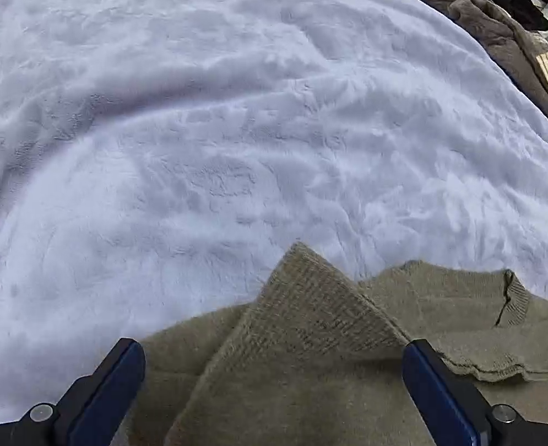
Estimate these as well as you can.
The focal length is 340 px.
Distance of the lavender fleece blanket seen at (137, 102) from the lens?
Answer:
I'd say 0.227 metres.
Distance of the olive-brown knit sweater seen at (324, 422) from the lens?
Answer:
I'd say 0.150 metres.
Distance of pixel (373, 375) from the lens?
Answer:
I'd say 0.163 metres.
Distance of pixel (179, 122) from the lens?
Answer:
I'd say 0.224 metres.
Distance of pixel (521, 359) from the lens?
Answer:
I'd say 0.188 metres.
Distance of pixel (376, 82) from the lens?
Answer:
I'd say 0.268 metres.
